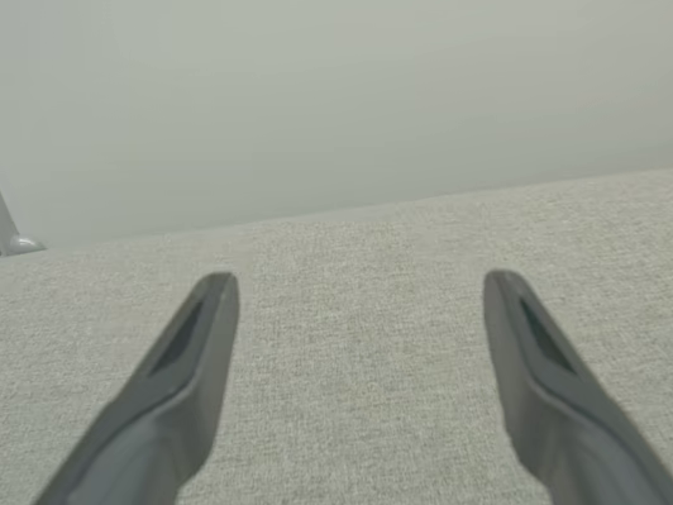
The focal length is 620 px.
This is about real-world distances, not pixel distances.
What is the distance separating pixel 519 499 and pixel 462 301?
4.20 inches

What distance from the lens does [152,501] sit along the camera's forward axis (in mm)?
70

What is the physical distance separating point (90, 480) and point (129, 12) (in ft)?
1.867

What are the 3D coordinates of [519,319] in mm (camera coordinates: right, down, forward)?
(27, 10, 92)

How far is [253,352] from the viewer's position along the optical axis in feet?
0.924

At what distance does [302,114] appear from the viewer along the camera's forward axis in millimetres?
613

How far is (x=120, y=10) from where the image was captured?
0.553 meters

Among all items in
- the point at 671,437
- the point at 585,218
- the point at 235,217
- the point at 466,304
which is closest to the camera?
the point at 671,437

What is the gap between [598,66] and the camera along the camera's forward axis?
598mm

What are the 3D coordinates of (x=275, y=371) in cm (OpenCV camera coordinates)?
(-2.6, 5.1, 26.8)

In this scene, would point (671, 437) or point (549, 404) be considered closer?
point (549, 404)

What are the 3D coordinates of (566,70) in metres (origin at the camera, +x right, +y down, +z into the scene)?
(0.224, -0.179, 0.598)

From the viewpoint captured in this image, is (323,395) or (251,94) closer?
(323,395)

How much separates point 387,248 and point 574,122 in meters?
0.378

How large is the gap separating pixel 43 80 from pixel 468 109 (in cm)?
41.6

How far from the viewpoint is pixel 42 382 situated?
0.284m

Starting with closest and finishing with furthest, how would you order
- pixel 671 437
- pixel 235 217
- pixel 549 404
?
pixel 549 404, pixel 671 437, pixel 235 217

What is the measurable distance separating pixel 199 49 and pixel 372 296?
0.374 metres

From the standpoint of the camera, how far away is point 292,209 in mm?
672

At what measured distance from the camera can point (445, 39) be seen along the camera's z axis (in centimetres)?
57.9

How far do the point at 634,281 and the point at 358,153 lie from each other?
38.5 centimetres

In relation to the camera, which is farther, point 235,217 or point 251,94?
point 235,217

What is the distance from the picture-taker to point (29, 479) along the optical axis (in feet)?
0.774
